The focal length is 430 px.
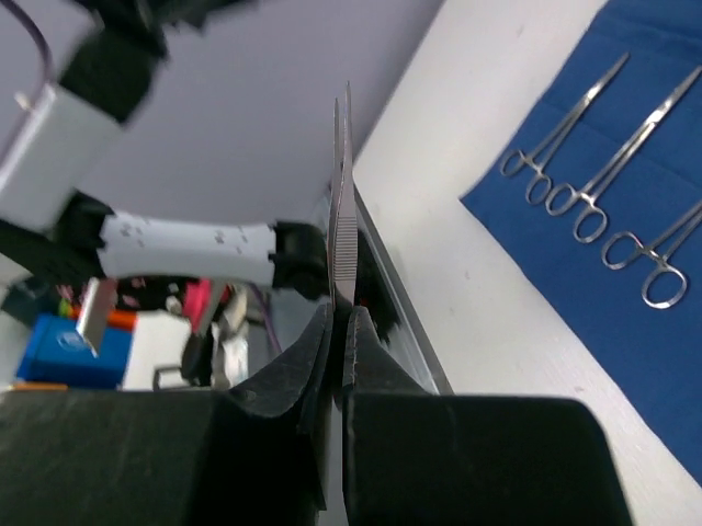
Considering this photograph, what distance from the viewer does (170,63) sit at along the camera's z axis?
0.66 meters

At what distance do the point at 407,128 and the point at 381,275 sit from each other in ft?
0.75

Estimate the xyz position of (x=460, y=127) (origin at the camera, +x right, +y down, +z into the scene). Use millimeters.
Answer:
(124, -165, 531)

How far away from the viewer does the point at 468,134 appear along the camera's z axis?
0.51m

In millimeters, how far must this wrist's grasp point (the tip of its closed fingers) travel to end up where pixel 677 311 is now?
244

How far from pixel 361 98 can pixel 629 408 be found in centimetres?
63.8

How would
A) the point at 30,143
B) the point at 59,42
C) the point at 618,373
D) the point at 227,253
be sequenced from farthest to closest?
the point at 59,42
the point at 227,253
the point at 30,143
the point at 618,373

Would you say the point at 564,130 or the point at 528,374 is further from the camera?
the point at 564,130

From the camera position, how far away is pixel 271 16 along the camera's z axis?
65.3 centimetres

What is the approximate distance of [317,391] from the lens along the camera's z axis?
78mm

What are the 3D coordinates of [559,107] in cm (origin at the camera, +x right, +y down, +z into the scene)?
(18.8, -14.3, 40.0)

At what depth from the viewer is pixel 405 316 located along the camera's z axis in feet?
1.73

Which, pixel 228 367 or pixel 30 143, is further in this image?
pixel 228 367

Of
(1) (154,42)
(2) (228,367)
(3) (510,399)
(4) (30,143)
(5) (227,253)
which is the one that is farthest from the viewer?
(2) (228,367)

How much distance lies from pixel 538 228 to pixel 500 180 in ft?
0.26

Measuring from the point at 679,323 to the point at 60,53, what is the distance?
0.78 meters

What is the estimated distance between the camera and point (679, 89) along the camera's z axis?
0.31 meters

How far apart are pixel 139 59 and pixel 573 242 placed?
366 mm

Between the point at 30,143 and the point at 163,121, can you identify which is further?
the point at 163,121

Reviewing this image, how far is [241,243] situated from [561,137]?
0.36 m

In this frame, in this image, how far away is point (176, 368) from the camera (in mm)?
1951

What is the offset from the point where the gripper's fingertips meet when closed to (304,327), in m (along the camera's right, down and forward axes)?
(-0.094, 0.101, 0.629)

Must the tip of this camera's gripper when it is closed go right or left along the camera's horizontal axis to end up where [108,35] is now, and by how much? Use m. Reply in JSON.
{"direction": "left", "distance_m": 0.173}

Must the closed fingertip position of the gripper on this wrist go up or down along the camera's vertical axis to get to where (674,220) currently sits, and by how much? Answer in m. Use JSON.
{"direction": "up", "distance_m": 0.046}

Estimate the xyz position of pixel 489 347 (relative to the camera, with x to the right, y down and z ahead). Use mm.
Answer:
(122, 81, 402)

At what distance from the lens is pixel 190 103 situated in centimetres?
70.1

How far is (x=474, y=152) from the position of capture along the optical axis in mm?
494
